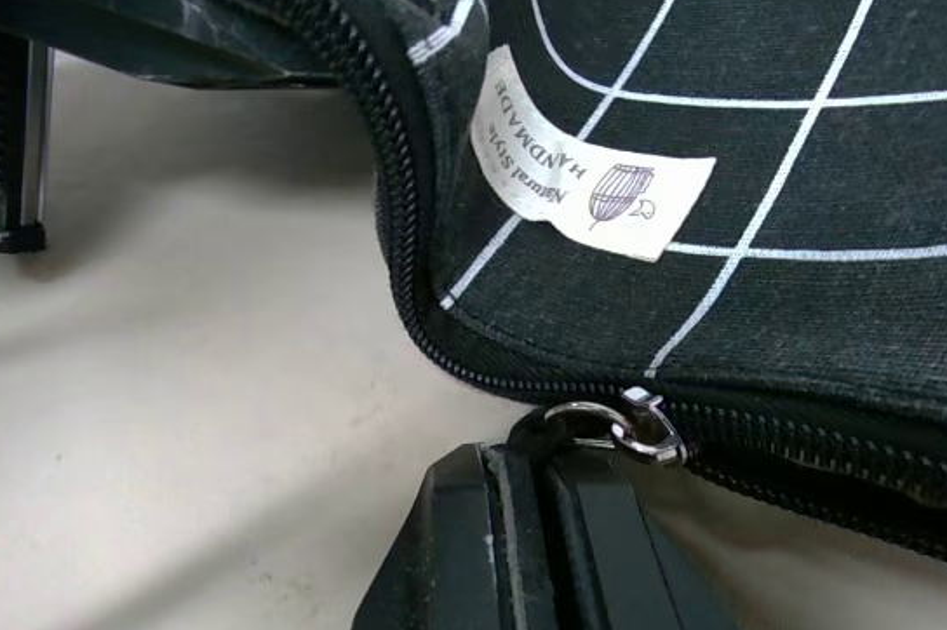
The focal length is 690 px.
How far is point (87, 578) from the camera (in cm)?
11.2
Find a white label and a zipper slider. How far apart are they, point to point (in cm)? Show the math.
White label: at (618, 202), depth ~ 10.6 cm
Zipper slider: at (646, 434), depth ~ 8.6 cm
Difference across the image ~ 3.5 cm
Depth difference = 10.6 - 8.6 = 2.0 cm
Total distance = sqrt(difference across the image**2 + depth difference**2) = sqrt(3.5**2 + 2.0**2) = 4.0 cm
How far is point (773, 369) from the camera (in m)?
0.081
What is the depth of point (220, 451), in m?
0.122
